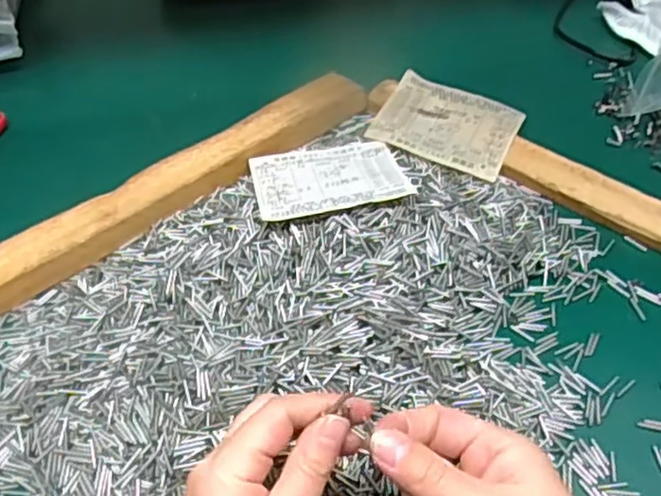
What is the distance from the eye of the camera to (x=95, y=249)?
0.466m

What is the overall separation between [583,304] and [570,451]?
10.7 centimetres

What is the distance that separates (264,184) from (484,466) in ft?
0.896

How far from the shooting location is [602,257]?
1.544 ft

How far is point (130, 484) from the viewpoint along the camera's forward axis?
1.192ft

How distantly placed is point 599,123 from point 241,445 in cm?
42.8

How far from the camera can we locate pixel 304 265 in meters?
0.451

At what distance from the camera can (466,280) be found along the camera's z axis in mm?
454

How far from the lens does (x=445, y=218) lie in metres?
0.474

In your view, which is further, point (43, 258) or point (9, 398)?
point (43, 258)

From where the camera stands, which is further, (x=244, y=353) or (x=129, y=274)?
(x=129, y=274)

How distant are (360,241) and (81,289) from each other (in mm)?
195

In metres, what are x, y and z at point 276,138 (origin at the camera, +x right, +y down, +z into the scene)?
(-0.043, -0.087, 0.530)

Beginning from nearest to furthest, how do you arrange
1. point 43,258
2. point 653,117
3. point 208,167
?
point 43,258
point 208,167
point 653,117

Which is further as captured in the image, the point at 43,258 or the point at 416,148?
the point at 416,148

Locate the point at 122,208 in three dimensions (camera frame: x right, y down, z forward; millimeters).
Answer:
(-150, -28, 475)

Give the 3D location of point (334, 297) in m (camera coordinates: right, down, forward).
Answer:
(0.002, 0.032, 0.430)

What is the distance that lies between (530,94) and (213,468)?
0.440m

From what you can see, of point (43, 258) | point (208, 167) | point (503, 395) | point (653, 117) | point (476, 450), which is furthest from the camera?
point (653, 117)

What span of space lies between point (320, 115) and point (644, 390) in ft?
1.021

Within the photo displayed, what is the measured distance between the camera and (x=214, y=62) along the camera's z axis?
0.624 metres

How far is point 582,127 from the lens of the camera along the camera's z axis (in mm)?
558

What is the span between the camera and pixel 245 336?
42.4cm
